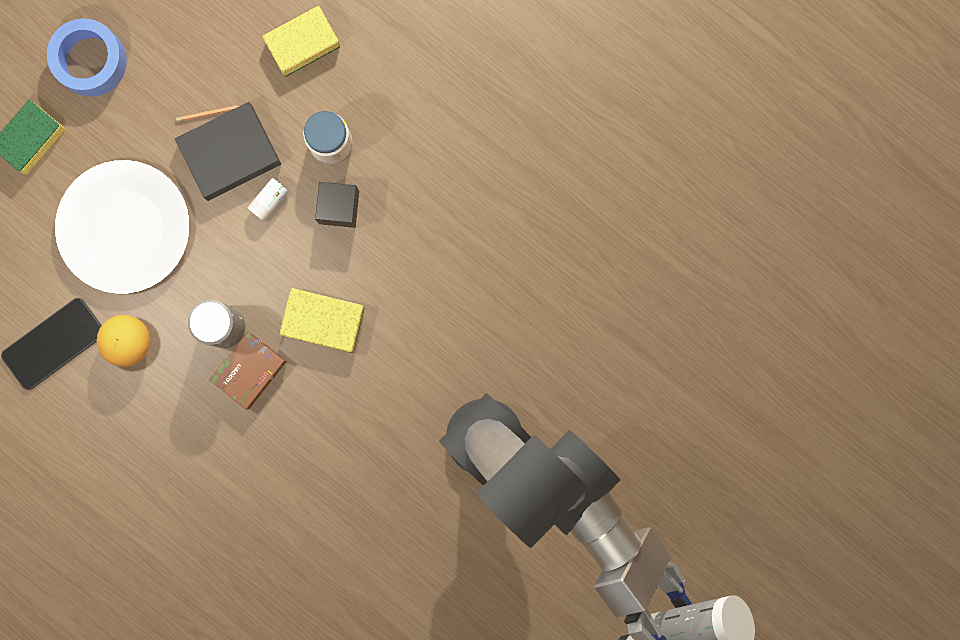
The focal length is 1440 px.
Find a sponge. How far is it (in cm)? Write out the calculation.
Pixel: (28, 137)
Edges: (6, 161), (47, 114)
Size in pixels = √((47 - 6)² + (161 - 114)²) = 62 px
Actual size ≈ 9.4 cm
Distance from the camera = focal length · actual size / size in pixels = 1440 · 9.4 / 62 = 218.3 cm
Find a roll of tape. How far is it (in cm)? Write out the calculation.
Pixel: (64, 46)
Edges: (57, 29), (115, 86)
Size in pixels = √((115 - 57)² + (86 - 29)²) = 81 px
Actual size ≈ 12.1 cm
Distance from the camera = focal length · actual size / size in pixels = 1440 · 12.1 / 81 = 215.1 cm
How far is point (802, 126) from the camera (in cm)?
224.0
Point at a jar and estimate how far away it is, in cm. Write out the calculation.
Pixel: (327, 137)
Edges: (315, 113), (339, 160)
Size in pixels = √((339 - 315)² + (160 - 113)²) = 53 px
Actual size ≈ 8.1 cm
Distance from the camera = focal length · actual size / size in pixels = 1440 · 8.1 / 53 = 220.1 cm
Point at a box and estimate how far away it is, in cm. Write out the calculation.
Pixel: (228, 151)
Edges: (190, 170), (265, 132)
Size in pixels = √((265 - 190)² + (170 - 132)²) = 84 px
Actual size ≈ 12.8 cm
Distance from the camera = focal length · actual size / size in pixels = 1440 · 12.8 / 84 = 219.4 cm
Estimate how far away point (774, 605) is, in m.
2.194
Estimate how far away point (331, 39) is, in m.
2.210
